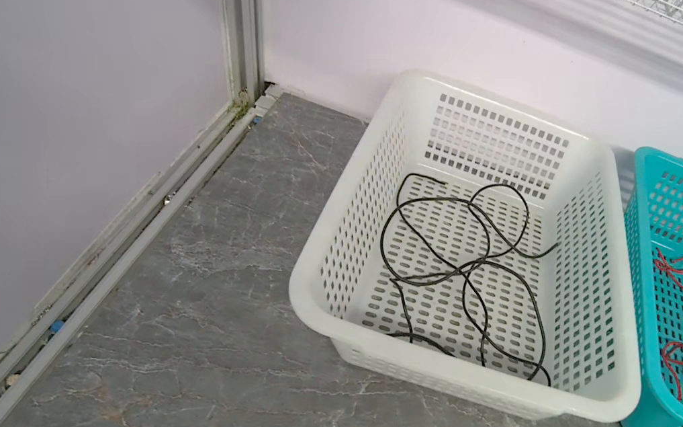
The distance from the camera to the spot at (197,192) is 53.2 centimeters.
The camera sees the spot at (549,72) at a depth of 53.9 centimeters.
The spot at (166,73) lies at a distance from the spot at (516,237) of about 41.2 centimeters.
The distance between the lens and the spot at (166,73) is 54.9 centimeters.
